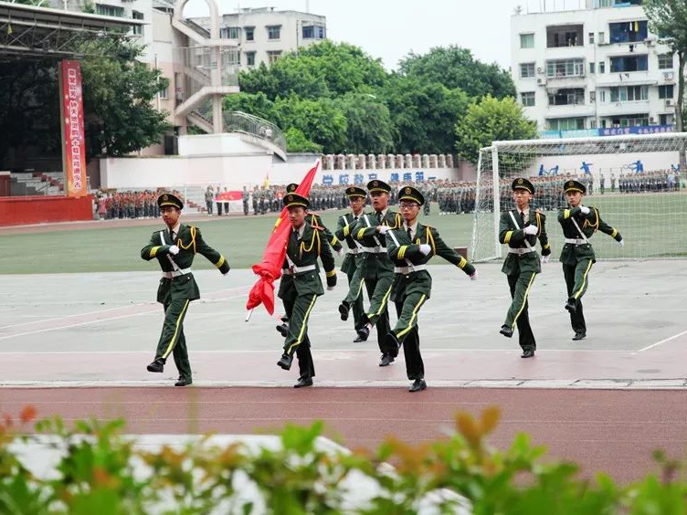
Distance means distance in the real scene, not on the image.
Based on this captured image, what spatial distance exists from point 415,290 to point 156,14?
6340 cm

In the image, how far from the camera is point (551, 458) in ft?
25.6

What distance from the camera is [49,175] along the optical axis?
59293 mm

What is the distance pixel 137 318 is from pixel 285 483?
1484 cm

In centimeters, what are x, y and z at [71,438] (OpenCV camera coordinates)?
(-81, 54, 372)

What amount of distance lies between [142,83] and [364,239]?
2027 inches

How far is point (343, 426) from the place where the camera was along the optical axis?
9.45 m

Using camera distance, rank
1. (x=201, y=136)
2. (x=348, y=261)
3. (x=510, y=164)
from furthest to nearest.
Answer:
(x=201, y=136) → (x=510, y=164) → (x=348, y=261)

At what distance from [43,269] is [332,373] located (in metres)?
17.3

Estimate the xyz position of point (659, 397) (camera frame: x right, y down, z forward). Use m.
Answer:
(2.56, 1.14, 10.25)

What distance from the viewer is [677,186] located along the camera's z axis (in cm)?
4409

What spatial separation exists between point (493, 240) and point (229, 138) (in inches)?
1603

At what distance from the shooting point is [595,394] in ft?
34.4

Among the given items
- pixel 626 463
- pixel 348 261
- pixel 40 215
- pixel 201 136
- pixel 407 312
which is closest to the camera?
pixel 626 463

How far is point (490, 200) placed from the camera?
36.7m

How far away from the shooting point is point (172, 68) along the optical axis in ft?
239

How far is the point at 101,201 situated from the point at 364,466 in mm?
56520

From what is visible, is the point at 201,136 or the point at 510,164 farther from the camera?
the point at 201,136

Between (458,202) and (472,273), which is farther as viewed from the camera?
(458,202)

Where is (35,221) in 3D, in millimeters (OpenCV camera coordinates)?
(-13056, -1528, 53178)

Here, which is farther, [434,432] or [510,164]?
[510,164]

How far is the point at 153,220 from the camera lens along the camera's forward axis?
58577mm

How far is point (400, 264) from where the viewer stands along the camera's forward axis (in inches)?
449
